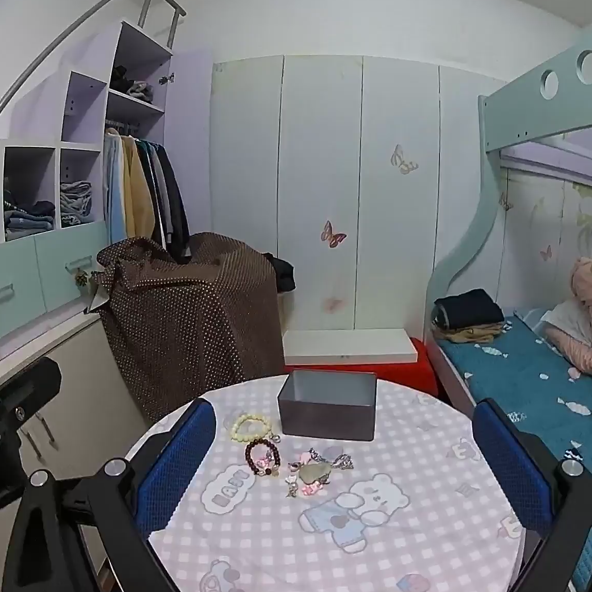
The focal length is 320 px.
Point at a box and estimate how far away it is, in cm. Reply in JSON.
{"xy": [323, 405], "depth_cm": 43.4}
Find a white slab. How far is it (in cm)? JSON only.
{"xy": [306, 346], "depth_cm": 147.1}
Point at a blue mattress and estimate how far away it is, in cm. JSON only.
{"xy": [538, 379], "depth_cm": 105.3}
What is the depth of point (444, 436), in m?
0.449
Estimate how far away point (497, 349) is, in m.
1.308
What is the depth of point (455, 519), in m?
0.299
